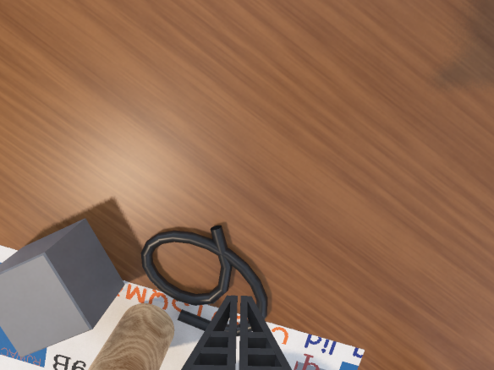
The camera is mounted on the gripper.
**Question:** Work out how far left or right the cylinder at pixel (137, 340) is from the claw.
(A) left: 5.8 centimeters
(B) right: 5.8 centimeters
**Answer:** (A)

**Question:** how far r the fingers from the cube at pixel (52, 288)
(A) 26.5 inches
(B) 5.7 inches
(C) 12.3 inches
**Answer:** (B)

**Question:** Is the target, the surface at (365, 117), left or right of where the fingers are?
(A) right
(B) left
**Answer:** (A)

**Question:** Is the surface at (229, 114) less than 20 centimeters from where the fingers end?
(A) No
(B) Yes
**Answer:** (B)

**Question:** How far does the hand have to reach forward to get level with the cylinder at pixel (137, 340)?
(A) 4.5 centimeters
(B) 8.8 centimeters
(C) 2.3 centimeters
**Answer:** (B)

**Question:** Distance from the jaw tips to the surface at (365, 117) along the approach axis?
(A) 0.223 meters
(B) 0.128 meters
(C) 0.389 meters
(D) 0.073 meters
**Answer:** (B)

